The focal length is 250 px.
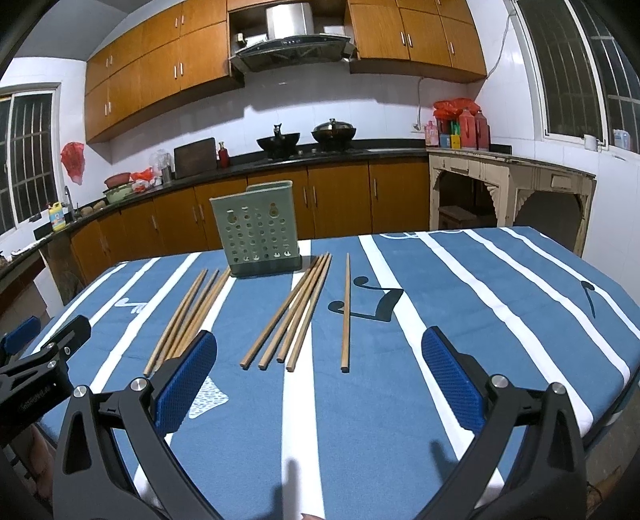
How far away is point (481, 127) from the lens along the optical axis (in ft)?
4.758

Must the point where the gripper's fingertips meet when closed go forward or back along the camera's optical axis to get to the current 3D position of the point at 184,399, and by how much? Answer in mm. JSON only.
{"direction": "back", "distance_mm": 59}

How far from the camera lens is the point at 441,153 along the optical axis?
1.160 meters

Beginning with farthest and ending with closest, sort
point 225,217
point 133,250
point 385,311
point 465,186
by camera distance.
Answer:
point 133,250 > point 465,186 > point 225,217 > point 385,311

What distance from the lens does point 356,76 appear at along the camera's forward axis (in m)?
1.618

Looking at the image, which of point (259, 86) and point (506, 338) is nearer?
point (506, 338)

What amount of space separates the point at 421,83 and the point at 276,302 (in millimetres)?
2255

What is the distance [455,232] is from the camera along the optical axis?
517mm

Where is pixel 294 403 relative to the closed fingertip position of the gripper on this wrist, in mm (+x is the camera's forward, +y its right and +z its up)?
(62, -24, -90)

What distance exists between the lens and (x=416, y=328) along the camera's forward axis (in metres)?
0.262

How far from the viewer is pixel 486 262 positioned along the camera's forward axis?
1.236 feet

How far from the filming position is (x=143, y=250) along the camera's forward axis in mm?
1618

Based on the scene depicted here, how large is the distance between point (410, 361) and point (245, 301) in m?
0.240

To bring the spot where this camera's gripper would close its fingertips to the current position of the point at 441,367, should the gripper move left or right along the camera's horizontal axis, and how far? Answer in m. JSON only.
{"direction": "right", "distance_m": 0.048}

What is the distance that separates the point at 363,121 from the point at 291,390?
2.056 meters

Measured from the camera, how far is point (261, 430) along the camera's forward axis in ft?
0.542

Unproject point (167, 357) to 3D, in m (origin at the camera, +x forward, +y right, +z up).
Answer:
(0.241, -0.185, -0.118)

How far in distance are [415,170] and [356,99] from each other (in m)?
0.853

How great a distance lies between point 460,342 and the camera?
228 millimetres

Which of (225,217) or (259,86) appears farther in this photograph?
(259,86)

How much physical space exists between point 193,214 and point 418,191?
59.89 inches

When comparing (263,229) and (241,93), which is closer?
(263,229)

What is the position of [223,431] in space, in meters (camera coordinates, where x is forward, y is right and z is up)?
(0.162, -0.083, -0.146)

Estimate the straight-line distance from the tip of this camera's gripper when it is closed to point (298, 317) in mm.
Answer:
175

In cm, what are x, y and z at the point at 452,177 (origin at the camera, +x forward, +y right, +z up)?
(139.4, 87.6, 54.6)

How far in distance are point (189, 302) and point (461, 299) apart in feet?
1.321

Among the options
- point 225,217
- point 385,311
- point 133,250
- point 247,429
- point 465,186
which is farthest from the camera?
point 133,250
